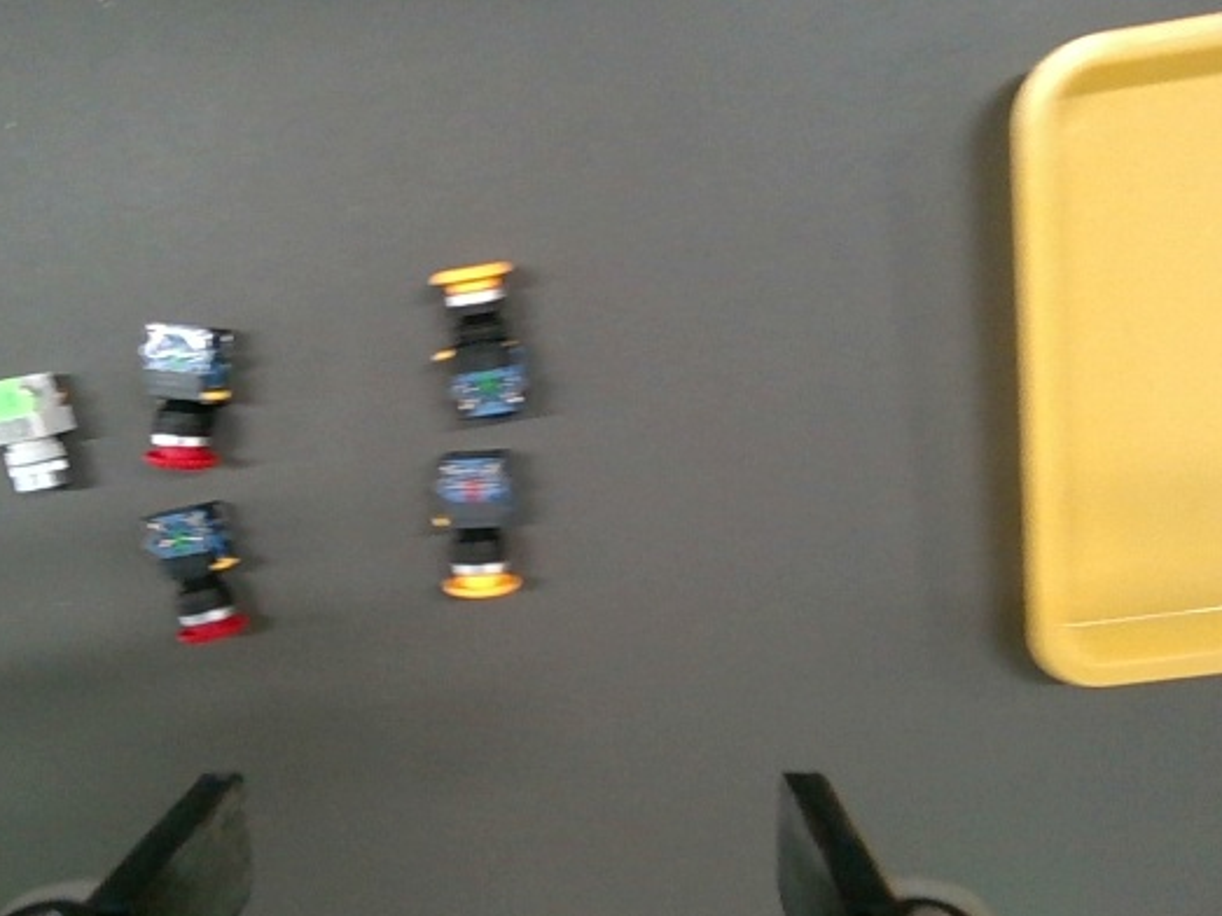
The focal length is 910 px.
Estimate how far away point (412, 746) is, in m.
0.549
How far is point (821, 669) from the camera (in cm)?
52.4
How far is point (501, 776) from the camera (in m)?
0.551
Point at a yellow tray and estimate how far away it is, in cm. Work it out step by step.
Pixel: (1153, 134)
Opposite edges: (1154, 26), (1154, 678)
Span in the image = 678 - 26 = 652 px
True span ≈ 33.0 cm
Distance from the camera = focal length × true span / span in the image = 910 × 33.0 / 652 = 46.1 cm
